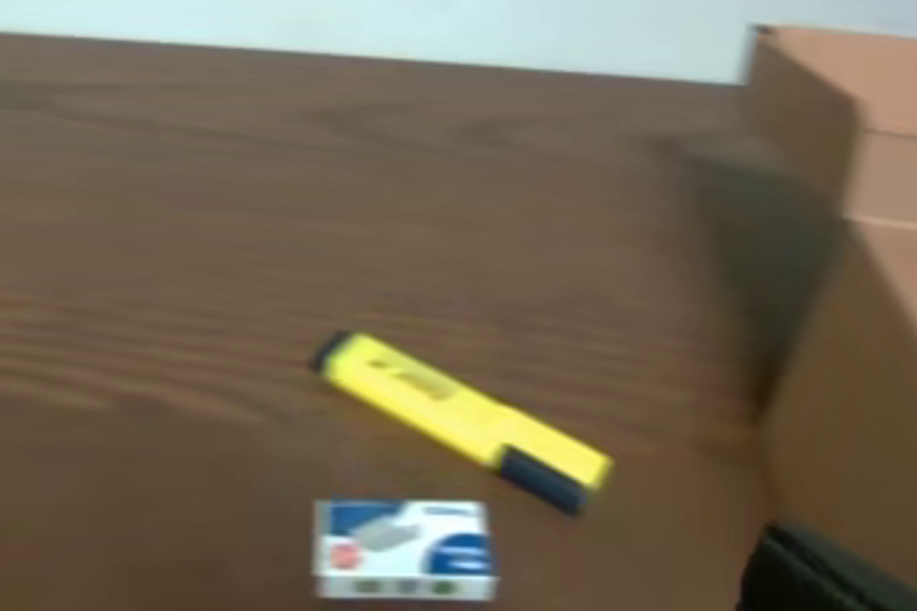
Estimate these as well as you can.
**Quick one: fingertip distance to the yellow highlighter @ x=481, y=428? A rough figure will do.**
approximately 9 in

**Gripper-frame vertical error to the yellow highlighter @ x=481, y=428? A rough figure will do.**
5 in down

